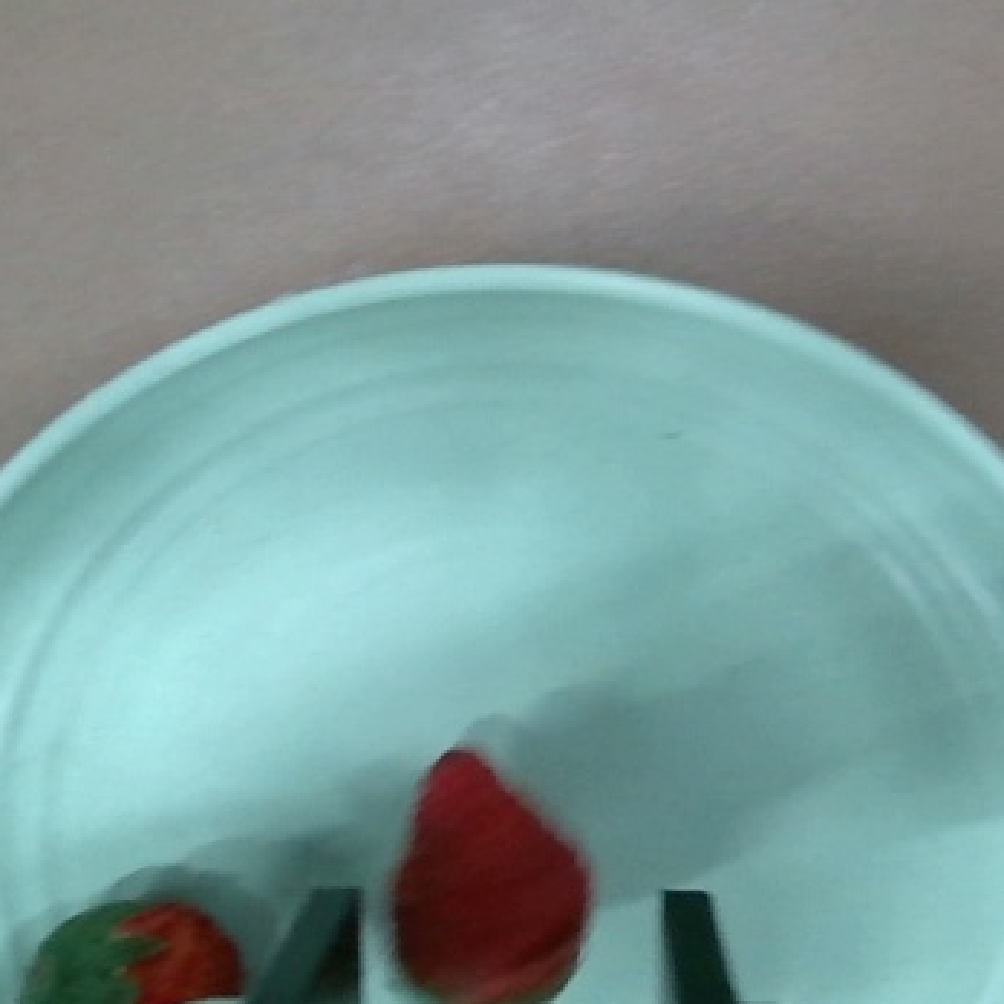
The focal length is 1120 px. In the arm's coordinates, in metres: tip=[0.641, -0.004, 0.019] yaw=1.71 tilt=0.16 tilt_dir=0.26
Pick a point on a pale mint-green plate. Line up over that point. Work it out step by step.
Pale mint-green plate: pixel (621, 529)
Going straight down, the gripper lands at: (507, 951)
Gap right in the picture ≈ 0.019 m
Gap up in the picture ≈ 0.058 m
Picture right, in the arm's axes = (cos(yaw), sin(yaw)) = (cos(1.71), sin(1.71)) = (-0.139, 0.990)
Picture up, in the arm's axes = (-sin(yaw), cos(yaw)) = (-0.990, -0.139)
Move = gap right × picture right + gap up × picture up = 0.019 × (-0.139, 0.990) + 0.058 × (-0.990, -0.139) = (-0.060, 0.011) m
New position = tip + move = (0.641, -0.004) + (-0.060, 0.011) = (0.581, 0.007) m
Length of the move = √((-0.060)² + 0.011²) = 0.061 m
Lined up before moving (within 0.02 m)? 0.061 ≥ 0.02, so no
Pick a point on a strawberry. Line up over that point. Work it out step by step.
Strawberry: pixel (494, 892)
Going straight down, the gripper lands at: (507, 951)
Gap right in the picture ≈ -0.001 m
Gap up in the picture ≈ 0.013 m
Picture right, in the arm's axes = (cos(yaw), sin(yaw)) = (cos(1.71), sin(1.71)) = (-0.139, 0.990)
Picture up, in the arm's axes = (-sin(yaw), cos(yaw)) = (-0.990, -0.139)
Move = gap right × picture right + gap up × picture up = -0.001 × (-0.139, 0.990) + 0.013 × (-0.990, -0.139) = (-0.013, -0.003) m
New position = tip + move = (0.641, -0.004) + (-0.013, -0.003) = (0.628, -0.007) m
Length of the move = √((-0.013)² + (-0.003)²) = 0.013 m
Lined up before moving (within 0.02 m)? 0.013 < 0.02, so yes
